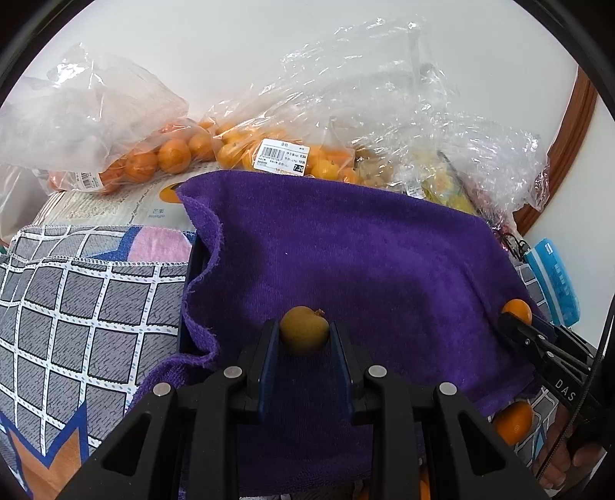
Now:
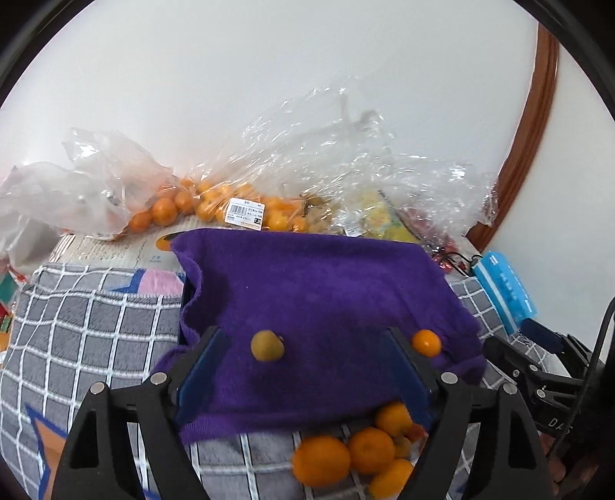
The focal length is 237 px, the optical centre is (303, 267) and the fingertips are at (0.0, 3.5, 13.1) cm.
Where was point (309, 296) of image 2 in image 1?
[369, 270]
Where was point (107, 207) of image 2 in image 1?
[97, 143]
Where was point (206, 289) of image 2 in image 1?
[226, 254]
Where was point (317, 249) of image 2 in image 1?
[374, 209]
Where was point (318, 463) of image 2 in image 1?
out of view
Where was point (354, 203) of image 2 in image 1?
[415, 160]
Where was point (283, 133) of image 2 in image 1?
[335, 66]
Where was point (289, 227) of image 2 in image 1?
[340, 178]
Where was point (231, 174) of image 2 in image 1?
[265, 109]
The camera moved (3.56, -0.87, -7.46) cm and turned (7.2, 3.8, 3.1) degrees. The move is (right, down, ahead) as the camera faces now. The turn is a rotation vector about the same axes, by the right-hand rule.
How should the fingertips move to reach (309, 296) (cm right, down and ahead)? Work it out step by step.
Same point in image 1: (369, 270)
Lens distortion: small
With the camera's turn undone = (369, 270) rotated by (-7.2, -3.8, -3.1) degrees = (354, 297)
Parallax in x = 354 - 309 = 45 px
Pixels from centre = 354 - 303 = 51 px
Depth = (focal length · move right - pixels from centre · move ahead) / parallax = (237 · 3.56 - 51 · (-7.46)) / 45 = (843.72 - (-380.46)) / 45 = 1224.18 / 45 = 27.2 cm
Right of the camera = (x - centre x) · depth / focal length = (309 - 303) · 27.2 / 237 = 0.7 cm
Down from the camera = (y - centre y) · depth / focal length = (296 - 267) · 27.2 / 237 = 3.3 cm
From the fingertips = (right, down, depth) - fingertips = (0.7, 3.3, 27.2) - (0.0, 3.5, 13.1) = (0.7, -0.2, 14.1) cm
If I closed now, would that point be between the fingertips? no
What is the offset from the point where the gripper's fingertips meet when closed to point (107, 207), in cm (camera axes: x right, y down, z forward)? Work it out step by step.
Same point in image 1: (97, 143)
Lens distortion: too large to triangulate
Depth ≈ 16.0 cm
Right of the camera ≈ -18.4 cm
Down from the camera ≈ -5.6 cm
From the fingertips = (right, down, depth) - fingertips = (-18.4, -5.6, 16.0) - (0.0, 3.5, 13.1) = (-18.4, -9.1, 2.9) cm
If I closed now, would that point be between the fingertips? no
